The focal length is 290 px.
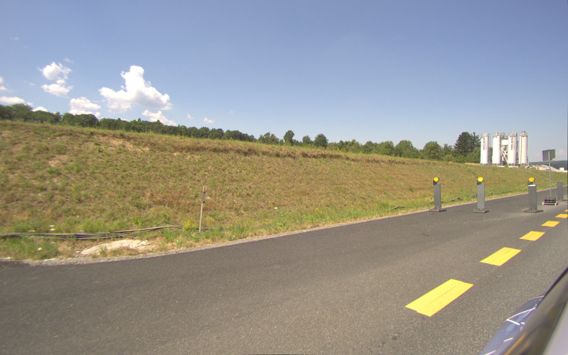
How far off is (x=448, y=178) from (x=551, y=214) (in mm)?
17128

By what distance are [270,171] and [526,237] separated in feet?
32.8

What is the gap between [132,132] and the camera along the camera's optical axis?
1285cm

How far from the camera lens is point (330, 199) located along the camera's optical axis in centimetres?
1437

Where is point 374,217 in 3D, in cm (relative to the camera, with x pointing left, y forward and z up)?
(-347, 1084, -155)

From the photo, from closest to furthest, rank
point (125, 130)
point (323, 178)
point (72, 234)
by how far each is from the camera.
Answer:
point (72, 234), point (125, 130), point (323, 178)

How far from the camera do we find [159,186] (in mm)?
10432

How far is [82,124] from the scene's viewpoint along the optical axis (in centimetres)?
1398

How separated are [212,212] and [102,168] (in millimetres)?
4053

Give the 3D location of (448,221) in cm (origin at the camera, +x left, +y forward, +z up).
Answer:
(-547, 955, -149)

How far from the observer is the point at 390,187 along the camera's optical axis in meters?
19.2

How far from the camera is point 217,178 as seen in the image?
40.3 feet

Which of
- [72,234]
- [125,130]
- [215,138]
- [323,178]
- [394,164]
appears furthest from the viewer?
[394,164]

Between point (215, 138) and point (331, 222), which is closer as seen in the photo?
point (331, 222)

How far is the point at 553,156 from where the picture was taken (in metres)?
16.6

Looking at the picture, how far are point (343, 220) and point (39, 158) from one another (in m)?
10.3

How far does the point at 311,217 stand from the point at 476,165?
3772 cm

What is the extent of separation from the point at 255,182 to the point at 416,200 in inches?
435

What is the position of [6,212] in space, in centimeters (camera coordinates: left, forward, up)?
(699, 751, -95)

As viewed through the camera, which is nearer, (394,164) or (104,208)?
(104,208)

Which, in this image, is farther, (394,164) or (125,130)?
(394,164)

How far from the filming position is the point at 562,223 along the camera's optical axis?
9284 mm

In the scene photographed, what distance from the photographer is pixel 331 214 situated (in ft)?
40.6
